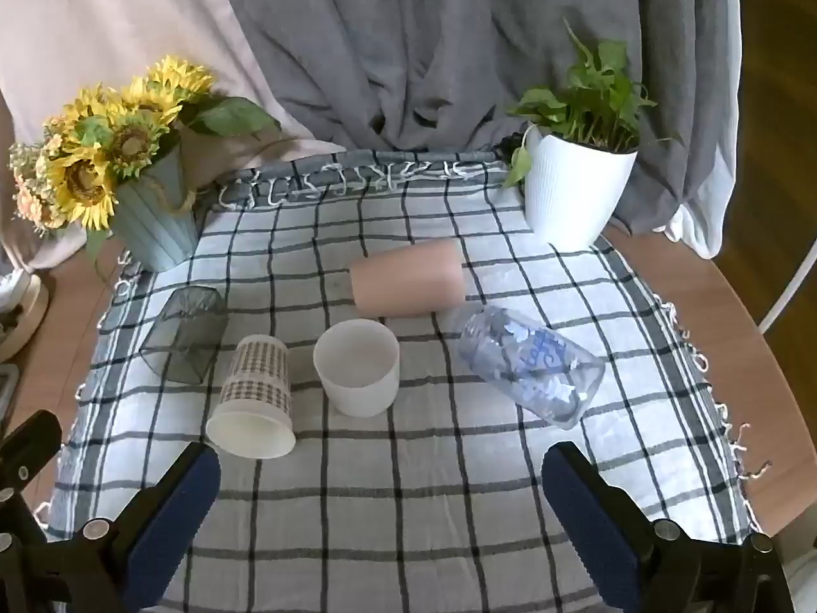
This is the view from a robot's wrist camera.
Input: Which thirds line could the sunflower pot at x=154, y=222 reach without crossing the centre of the frame: right or left?
Output: left
Input: If you covered the right half of this photo with your hand, would most of the sunflower pot at x=154, y=222 still be visible?
Output: yes
